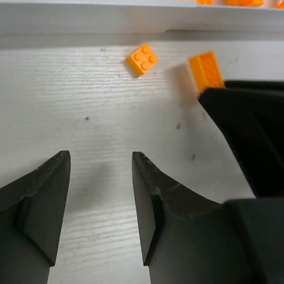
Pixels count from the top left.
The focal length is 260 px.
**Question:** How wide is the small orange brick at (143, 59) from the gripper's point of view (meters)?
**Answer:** That'd be about 0.019 m.

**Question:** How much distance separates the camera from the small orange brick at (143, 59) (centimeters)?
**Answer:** Around 17.6 cm.

